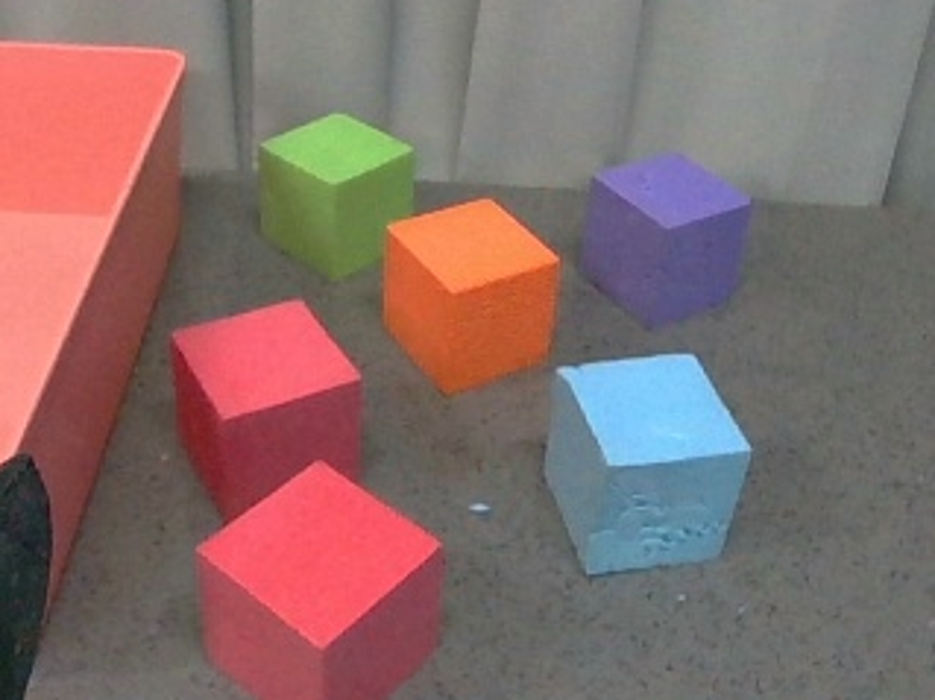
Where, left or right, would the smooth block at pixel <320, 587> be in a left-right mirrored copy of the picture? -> right
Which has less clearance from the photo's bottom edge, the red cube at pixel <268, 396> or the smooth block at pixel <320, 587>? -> the smooth block
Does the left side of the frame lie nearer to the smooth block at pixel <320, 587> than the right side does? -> yes
